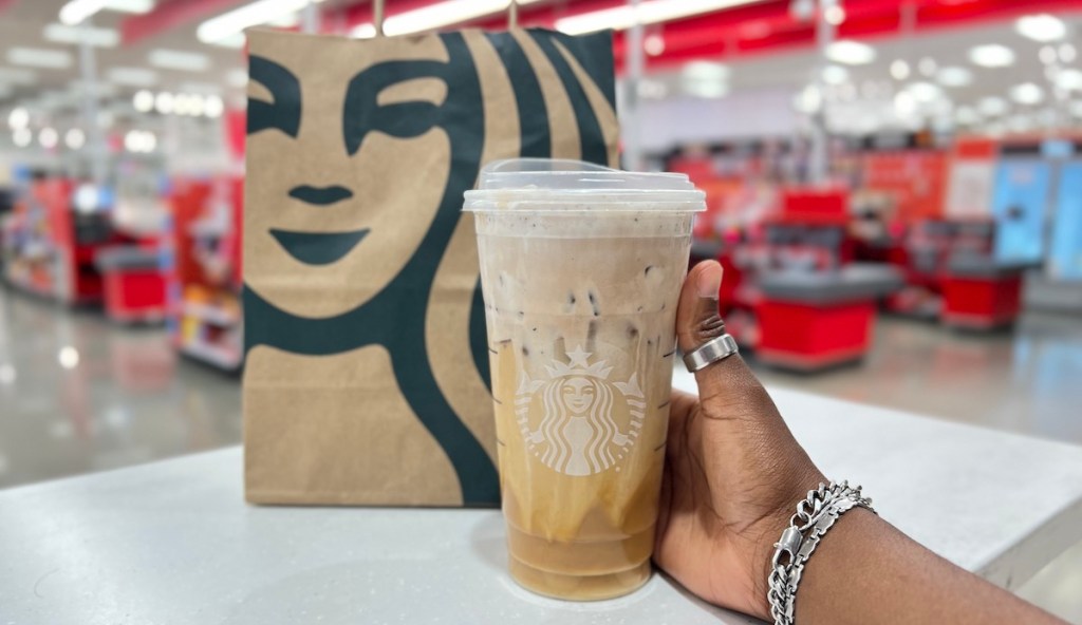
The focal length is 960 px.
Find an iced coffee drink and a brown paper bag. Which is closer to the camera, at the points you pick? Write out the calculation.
Iced coffee drink: pixel (582, 360), depth ≈ 39.4 cm
Brown paper bag: pixel (390, 251), depth ≈ 50.2 cm
Depths: 39.4 < 50.2
Answer: iced coffee drink
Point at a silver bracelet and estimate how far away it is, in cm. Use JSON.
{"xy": [806, 542], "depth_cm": 39.4}
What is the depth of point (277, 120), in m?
0.50
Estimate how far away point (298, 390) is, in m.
0.51
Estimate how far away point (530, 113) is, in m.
0.51
